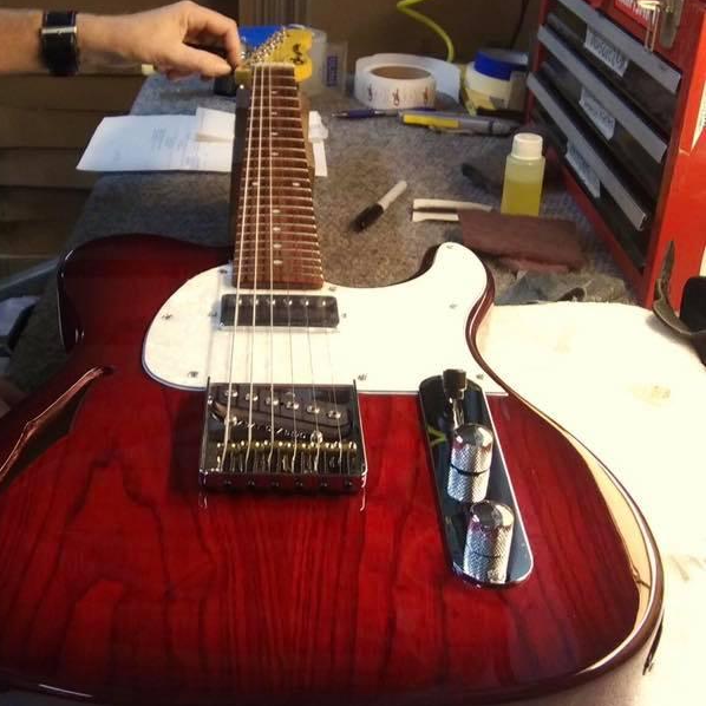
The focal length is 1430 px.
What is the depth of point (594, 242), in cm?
99.8
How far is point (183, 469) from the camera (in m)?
0.671
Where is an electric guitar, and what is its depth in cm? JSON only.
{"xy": [278, 517], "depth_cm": 64.5}
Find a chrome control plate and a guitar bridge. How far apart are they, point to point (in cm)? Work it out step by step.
Chrome control plate: at (495, 482), depth ≈ 66.1 cm
Guitar bridge: at (282, 438), depth ≈ 67.9 cm
Offset in the image plane ≈ 10.0 cm
Depth offset = 67.9 - 66.1 = 1.8 cm
Distance = √(offset in the image plane² + depth offset²) = √(10.0² + 1.8²) = 10.2 cm
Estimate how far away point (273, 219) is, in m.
0.888
